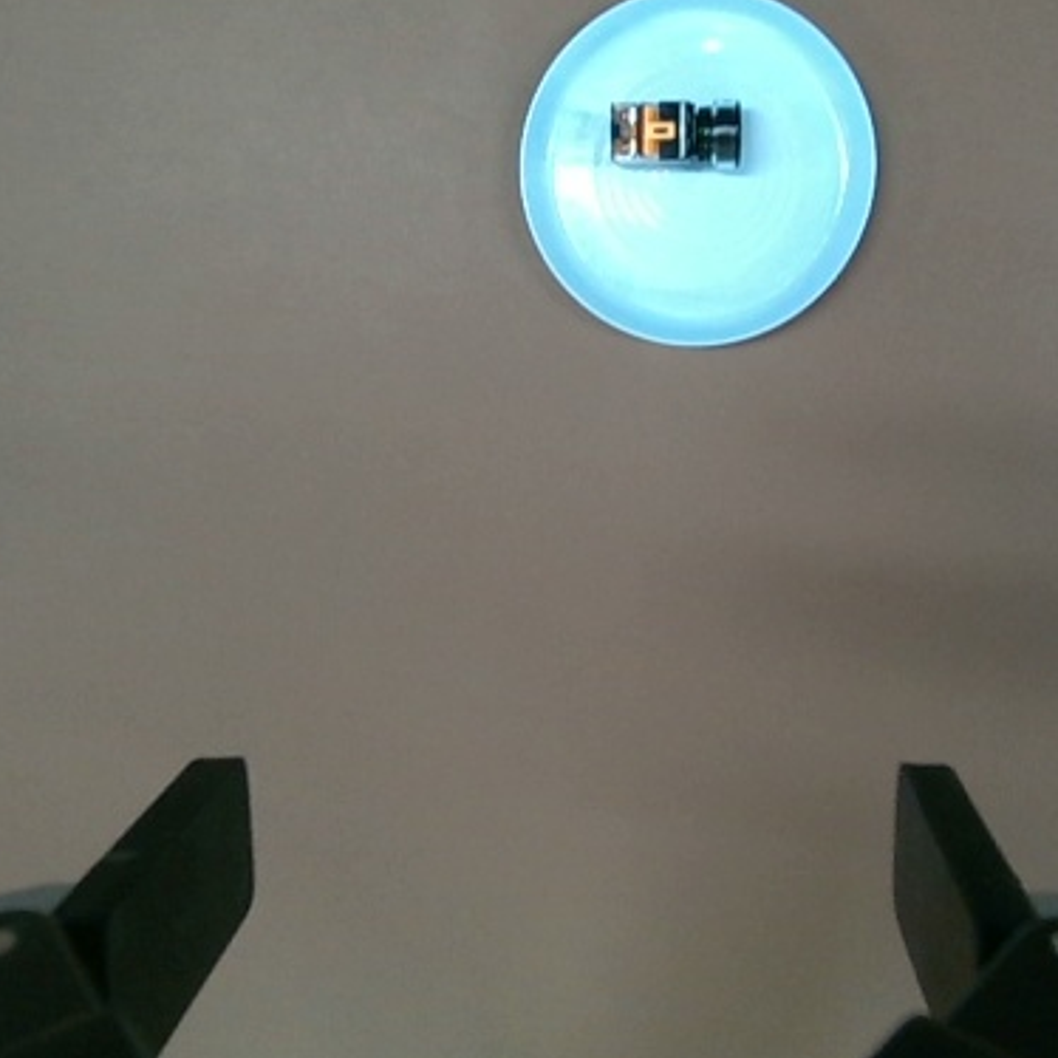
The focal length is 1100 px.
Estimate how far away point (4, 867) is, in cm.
67.5
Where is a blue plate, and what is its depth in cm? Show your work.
Position in the image: (680, 256)
Edge pixels: (521, 166), (875, 166)
Span in pixels = 875 − 521 = 354 px
Actual span ≈ 18.5 cm
Depth = focal length × actual span ÷ span in pixels = 1100 × 18.5 ÷ 354 = 57.5 cm
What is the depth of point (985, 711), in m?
0.610
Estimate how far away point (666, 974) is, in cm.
64.5
